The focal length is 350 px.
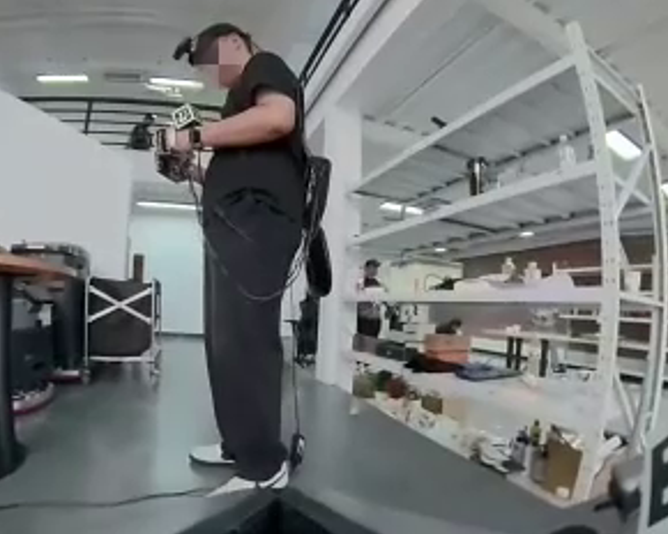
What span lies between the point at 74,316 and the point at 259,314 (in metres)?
1.92

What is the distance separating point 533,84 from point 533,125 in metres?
0.39

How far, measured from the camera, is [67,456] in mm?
969

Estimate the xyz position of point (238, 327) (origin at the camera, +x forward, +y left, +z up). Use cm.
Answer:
(102.0, 29.1, -18.5)

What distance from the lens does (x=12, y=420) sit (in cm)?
85.2

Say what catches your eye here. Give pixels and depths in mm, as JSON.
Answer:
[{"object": "grey floor", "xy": [86, 493], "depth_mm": 773}]

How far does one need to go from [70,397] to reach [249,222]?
5.819 feet

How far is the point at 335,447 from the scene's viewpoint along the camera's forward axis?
143.4 cm

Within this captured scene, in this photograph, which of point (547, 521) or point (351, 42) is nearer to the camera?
point (547, 521)

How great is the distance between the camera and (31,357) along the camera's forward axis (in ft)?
4.59

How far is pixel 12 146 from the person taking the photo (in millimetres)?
2526

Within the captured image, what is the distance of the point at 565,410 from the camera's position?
3.701ft

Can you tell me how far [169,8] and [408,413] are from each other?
7.01 m

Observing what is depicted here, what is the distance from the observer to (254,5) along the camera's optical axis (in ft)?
17.37

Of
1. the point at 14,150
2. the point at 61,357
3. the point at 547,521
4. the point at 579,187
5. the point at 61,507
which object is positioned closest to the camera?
the point at 61,507

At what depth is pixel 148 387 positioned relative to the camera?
2147 millimetres

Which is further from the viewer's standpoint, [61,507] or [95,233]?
[95,233]

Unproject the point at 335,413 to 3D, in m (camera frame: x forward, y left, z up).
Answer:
(1.962, -0.024, -0.869)
